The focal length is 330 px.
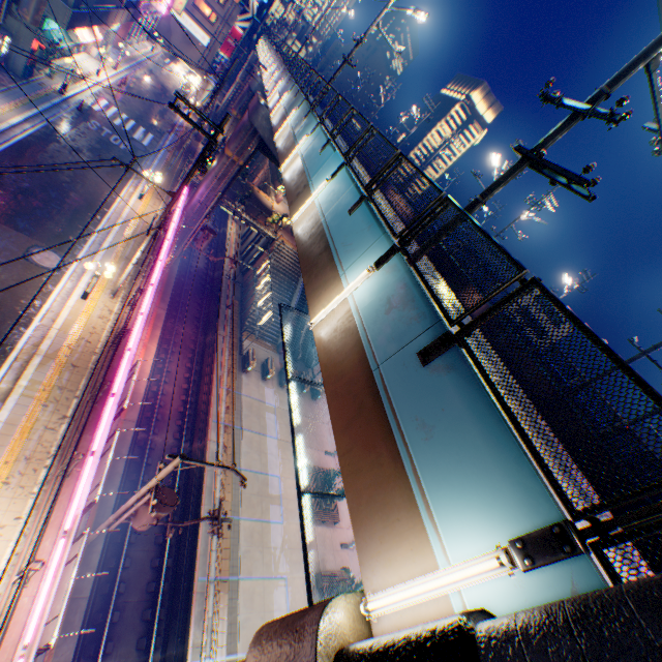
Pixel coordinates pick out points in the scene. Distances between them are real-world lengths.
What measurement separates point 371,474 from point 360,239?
5007 mm

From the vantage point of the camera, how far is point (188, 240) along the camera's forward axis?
24094mm

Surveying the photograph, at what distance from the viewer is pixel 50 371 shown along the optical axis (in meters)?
11.9

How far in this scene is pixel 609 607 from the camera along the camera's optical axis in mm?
2232

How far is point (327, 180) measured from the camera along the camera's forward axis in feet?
33.5

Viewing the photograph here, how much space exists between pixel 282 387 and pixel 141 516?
64.1 feet

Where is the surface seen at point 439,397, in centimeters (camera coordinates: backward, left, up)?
(-446, -146, -90)

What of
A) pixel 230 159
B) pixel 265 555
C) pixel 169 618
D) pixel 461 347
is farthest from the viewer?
pixel 230 159

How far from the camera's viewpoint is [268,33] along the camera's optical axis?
53719 millimetres

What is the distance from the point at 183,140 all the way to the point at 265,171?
19.8 metres

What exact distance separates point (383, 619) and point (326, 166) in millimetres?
11389

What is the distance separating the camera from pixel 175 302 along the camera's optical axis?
29.2m

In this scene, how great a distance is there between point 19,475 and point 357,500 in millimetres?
10745

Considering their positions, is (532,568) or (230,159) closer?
(532,568)

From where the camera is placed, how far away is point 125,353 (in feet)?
46.4

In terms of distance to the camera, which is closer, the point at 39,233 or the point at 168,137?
the point at 39,233

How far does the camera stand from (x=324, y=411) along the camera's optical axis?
3262 cm

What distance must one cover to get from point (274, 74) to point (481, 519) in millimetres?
35969

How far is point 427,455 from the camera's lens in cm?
423

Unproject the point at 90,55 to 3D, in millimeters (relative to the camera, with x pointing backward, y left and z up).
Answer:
(-30578, 22217, 25466)

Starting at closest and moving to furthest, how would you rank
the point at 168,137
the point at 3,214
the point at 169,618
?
the point at 3,214 → the point at 169,618 → the point at 168,137

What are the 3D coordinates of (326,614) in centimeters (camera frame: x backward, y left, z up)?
(-366, 5, -314)
